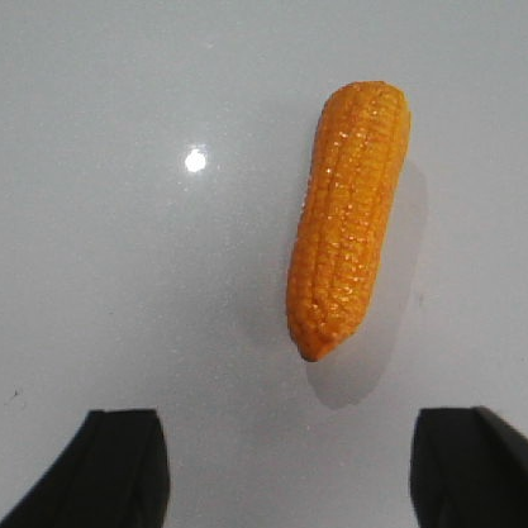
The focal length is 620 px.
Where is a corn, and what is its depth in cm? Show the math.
Position in the image: (362, 129)
Opposite edges: (318, 359), (372, 82)
Size in the image = √((372 - 318)² + (359 - 82)²) = 282 px
Physical size ≈ 13.0 cm
Depth = focal length × physical size / size in the image = 620 × 13.0 / 282 = 28.6 cm
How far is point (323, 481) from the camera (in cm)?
27.6
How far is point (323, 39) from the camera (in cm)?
35.4
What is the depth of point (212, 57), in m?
0.36
